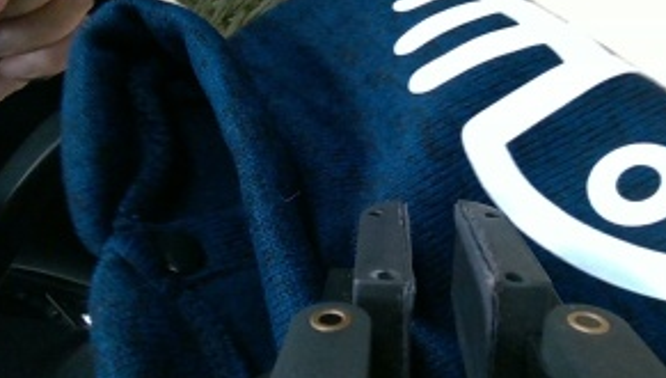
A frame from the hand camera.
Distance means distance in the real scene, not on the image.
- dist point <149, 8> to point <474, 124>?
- ~113 millimeters
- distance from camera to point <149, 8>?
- ~171 millimeters
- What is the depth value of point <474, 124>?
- ~144 millimeters
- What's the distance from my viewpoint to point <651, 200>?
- ~105 millimeters
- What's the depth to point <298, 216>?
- ~150 millimeters
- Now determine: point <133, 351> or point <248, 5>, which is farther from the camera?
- point <248, 5>
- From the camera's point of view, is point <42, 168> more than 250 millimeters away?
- yes
